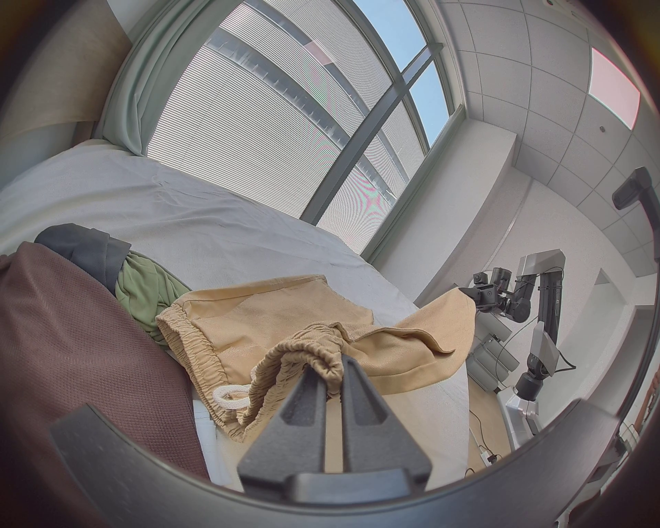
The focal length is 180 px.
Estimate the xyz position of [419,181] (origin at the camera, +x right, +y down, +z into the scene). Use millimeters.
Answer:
(1115, -1031, 1960)

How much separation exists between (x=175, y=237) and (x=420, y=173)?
2457 millimetres

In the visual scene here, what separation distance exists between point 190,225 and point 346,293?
51.5cm

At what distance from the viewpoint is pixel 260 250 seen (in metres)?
0.504

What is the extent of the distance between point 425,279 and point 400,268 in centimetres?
33.6

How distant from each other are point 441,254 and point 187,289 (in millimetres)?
2255

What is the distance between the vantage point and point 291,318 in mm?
314

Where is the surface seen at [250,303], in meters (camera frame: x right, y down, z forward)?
(-0.133, 0.066, 0.280)

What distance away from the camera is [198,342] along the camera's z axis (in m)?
0.147

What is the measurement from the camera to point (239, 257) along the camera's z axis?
1.325ft

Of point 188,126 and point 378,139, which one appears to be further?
point 378,139

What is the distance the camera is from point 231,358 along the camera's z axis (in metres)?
0.161

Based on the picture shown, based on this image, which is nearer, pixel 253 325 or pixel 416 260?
pixel 253 325

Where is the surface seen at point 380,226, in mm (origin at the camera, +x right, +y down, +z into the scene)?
(644, -487, 2212)

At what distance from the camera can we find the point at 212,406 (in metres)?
0.117

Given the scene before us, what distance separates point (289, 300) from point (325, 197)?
1.280 meters

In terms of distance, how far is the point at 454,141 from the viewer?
1792 millimetres

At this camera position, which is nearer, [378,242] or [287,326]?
[287,326]

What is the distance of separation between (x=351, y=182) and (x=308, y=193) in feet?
1.382

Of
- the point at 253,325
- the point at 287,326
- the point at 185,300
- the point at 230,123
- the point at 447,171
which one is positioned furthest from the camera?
the point at 447,171

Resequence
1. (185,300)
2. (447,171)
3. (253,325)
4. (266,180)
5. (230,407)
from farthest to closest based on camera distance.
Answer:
(447,171) > (266,180) > (253,325) > (185,300) > (230,407)

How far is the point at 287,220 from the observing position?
1.099 m

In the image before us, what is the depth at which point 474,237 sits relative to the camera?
2159 millimetres
